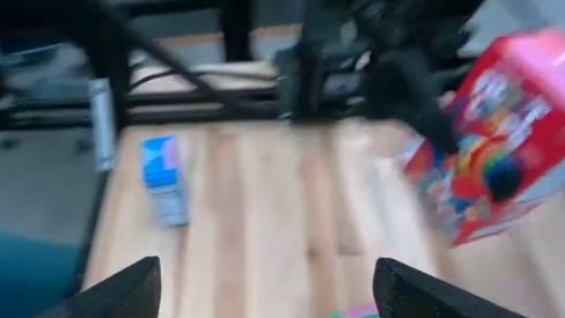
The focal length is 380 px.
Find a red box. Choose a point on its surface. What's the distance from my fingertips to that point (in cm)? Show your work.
Where the fingertips would meet: pixel (271, 274), depth ≈ 10.9 cm
Red box: pixel (525, 105), depth ≈ 19.4 cm
Ahead = object depth − fingertip depth = 19.4 − 10.9 = 8.5 cm
Right of the fingertips ≈ 14.1 cm
Down from the fingertips ≈ -7.4 cm
Distance = √(ahead² + right² + down²) = √(8.5² + 14.1² + (-7.4)²) = 18.1 cm
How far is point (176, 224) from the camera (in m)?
0.589
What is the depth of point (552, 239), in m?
0.532
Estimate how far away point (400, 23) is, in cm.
28.9
